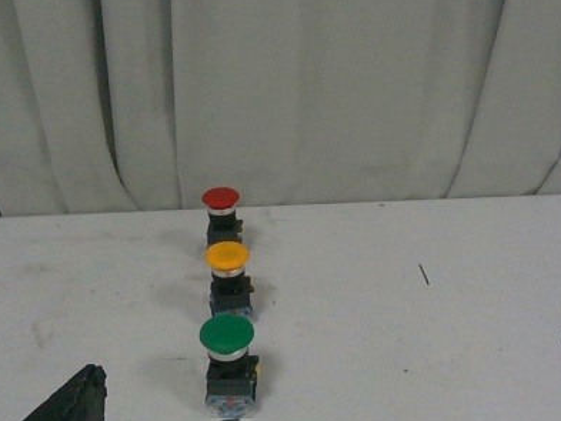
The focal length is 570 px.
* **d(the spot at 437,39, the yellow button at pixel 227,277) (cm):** 33.8
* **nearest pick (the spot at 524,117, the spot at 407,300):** spot at 407,300
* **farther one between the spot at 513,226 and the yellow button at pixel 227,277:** spot at 513,226
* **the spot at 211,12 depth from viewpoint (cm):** 57.1
